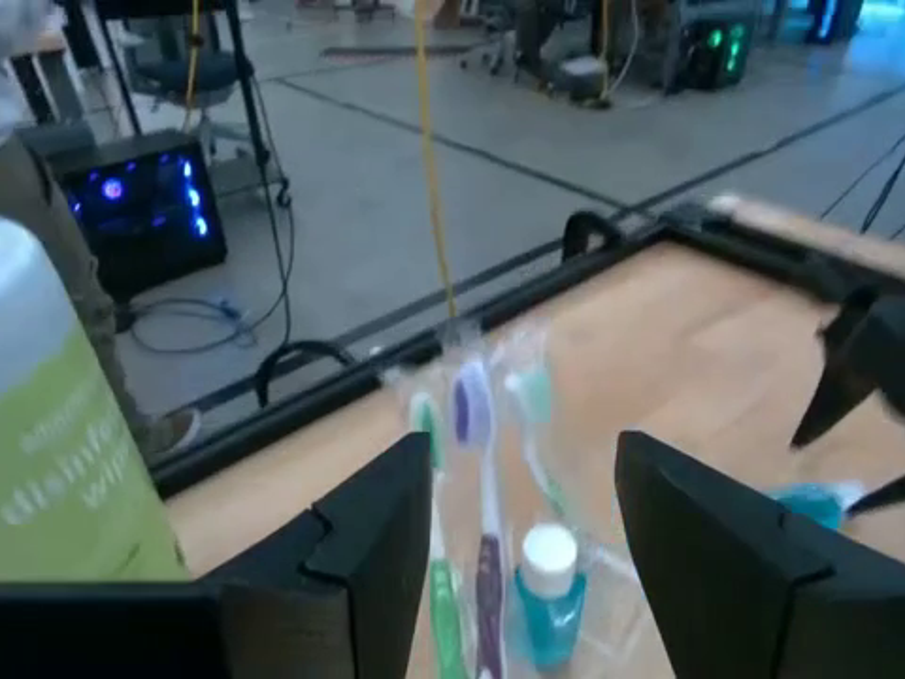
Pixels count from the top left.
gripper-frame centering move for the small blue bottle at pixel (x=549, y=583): right by 2.5 cm, down by 12.5 cm
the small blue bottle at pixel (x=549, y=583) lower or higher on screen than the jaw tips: lower
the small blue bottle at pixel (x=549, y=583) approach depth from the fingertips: 10.9 cm
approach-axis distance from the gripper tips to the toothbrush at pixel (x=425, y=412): 31.4 cm
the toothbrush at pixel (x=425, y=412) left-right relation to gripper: left
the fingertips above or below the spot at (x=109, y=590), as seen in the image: above
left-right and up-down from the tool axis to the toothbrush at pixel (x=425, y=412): left by 4.1 cm, down by 14.6 cm
